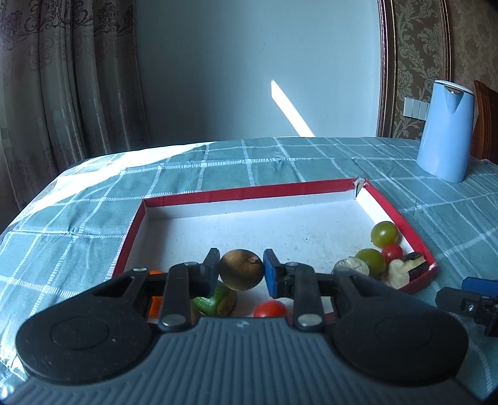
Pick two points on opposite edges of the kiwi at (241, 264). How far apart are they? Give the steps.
Physical size ≈ 2.6 cm
Endpoints: (241, 249), (241, 291)
Size in the image = 291 − 249 = 42 px
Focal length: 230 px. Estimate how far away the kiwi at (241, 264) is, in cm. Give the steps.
Distance = focal length × physical size / size in the image = 230 × 2.6 / 42 = 14.2 cm
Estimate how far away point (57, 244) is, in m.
0.254
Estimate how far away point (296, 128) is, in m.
1.074
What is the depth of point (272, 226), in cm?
28.5
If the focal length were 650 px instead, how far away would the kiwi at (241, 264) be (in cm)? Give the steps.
Distance = focal length × physical size / size in the image = 650 × 2.6 / 42 = 40.2 cm
